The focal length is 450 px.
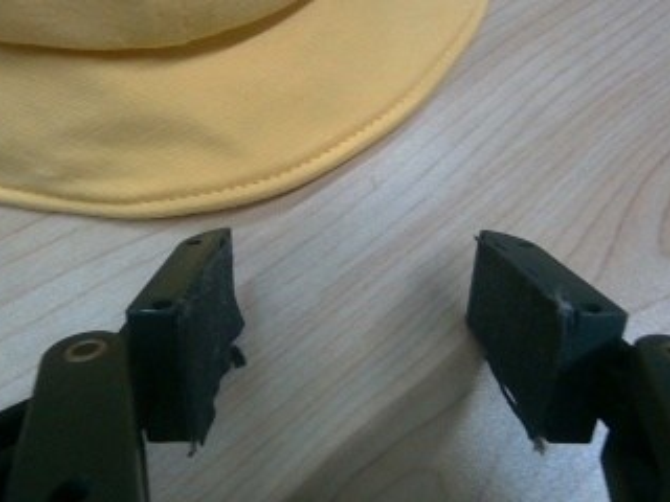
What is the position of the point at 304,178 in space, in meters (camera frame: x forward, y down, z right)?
(0.117, -0.019, -0.008)

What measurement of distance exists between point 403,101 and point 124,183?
0.078 meters

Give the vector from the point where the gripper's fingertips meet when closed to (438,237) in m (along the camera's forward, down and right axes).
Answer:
(0.004, -0.010, 0.022)

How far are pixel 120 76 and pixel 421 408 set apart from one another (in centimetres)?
9.8

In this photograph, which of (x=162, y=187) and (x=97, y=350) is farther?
(x=162, y=187)

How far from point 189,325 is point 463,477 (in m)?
0.065

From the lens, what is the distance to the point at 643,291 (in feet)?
0.375

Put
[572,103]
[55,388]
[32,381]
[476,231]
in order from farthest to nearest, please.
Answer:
[572,103] → [476,231] → [32,381] → [55,388]

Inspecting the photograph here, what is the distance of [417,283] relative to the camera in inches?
4.38

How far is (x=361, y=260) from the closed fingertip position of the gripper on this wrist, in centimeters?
0.5

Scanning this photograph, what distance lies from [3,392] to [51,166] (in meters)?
0.052

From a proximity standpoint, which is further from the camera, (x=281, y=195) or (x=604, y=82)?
(x=604, y=82)

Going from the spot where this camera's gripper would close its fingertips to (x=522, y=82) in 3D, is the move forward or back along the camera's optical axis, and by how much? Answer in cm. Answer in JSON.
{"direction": "forward", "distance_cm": 3.0}

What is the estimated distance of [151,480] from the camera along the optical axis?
0.089 metres

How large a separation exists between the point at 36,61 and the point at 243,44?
45 mm

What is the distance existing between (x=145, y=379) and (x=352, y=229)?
0.066 m

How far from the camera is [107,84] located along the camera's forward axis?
0.315 feet

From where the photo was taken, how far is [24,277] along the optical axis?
0.105 m

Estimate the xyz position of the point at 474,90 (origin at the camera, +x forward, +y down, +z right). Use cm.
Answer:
(14.0, -4.9, 4.2)

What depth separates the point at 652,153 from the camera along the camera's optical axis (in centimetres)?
13.3

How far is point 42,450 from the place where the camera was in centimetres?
4.7

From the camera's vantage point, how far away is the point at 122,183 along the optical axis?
0.350 feet

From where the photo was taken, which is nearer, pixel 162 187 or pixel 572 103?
pixel 162 187

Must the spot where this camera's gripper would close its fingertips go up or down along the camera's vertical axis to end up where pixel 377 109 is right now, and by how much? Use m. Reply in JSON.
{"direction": "up", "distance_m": 0.045}

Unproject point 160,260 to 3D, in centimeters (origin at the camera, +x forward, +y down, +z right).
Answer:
(10.9, 0.2, -4.3)

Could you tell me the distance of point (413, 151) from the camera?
128mm

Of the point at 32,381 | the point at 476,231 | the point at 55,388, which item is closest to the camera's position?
the point at 55,388
